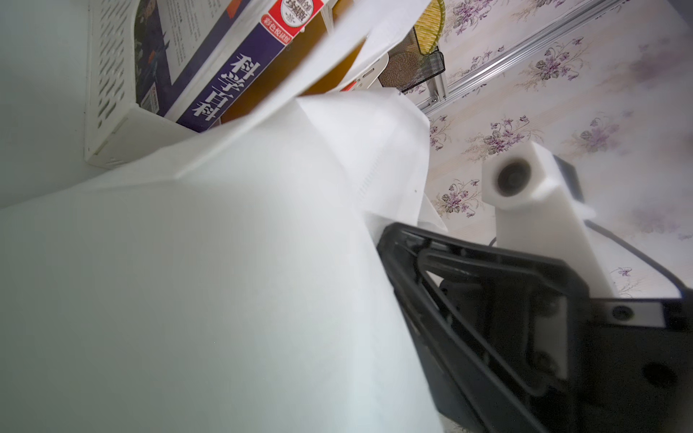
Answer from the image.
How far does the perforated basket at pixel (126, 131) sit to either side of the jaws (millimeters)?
left 186
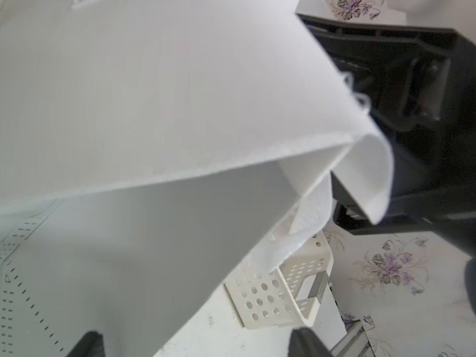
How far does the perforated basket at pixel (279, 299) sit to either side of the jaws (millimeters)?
right 92
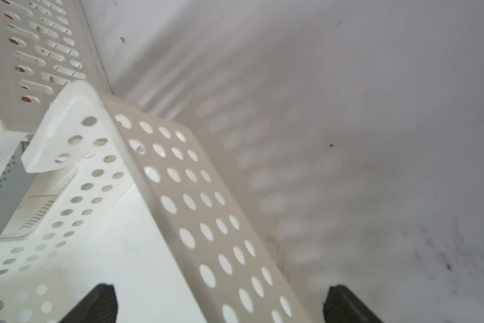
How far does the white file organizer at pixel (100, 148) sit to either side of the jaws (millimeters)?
left 73
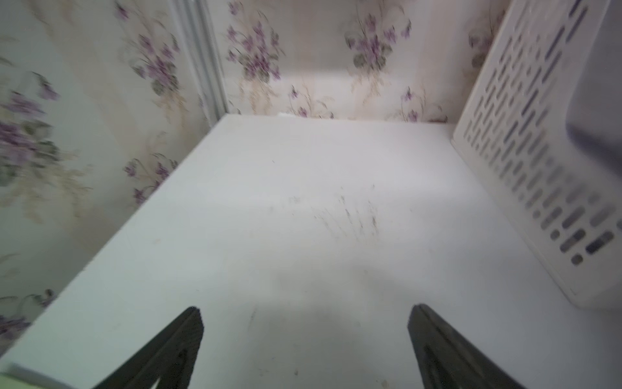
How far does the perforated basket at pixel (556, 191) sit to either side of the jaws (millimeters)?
right 228
